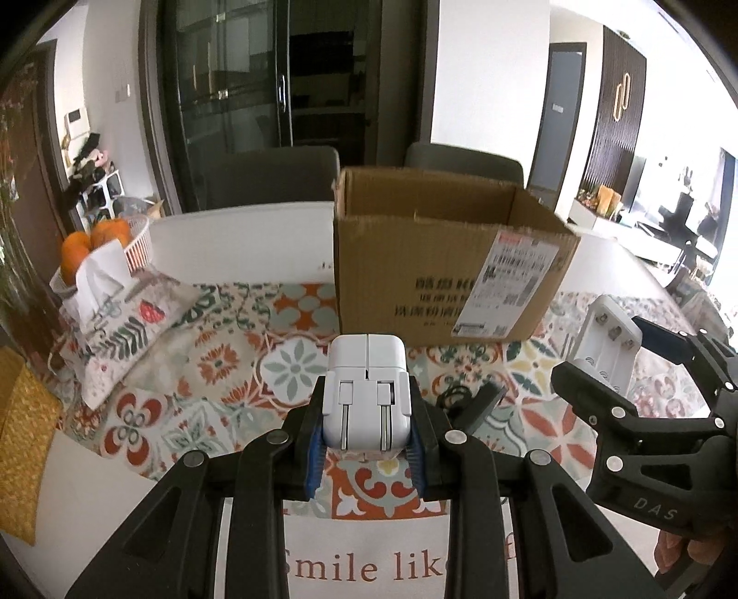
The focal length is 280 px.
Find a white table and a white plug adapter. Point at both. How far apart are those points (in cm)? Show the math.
White table: at (240, 230), depth ≈ 52.1 cm
White plug adapter: at (367, 391), depth ≈ 9.1 cm
Offset across the image ≈ 32.2 cm
Depth offset = 52.1 - 9.1 = 43.0 cm
Straight-line distance = √(offset across the image² + depth offset²) = √(32.2² + 43.0²) = 53.7 cm
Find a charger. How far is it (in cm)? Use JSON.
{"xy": [608, 343], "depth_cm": 13.1}
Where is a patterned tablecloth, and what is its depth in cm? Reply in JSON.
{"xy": [240, 360], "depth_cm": 29.8}
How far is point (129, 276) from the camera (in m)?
0.280
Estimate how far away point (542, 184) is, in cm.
295.5
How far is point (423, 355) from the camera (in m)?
0.311
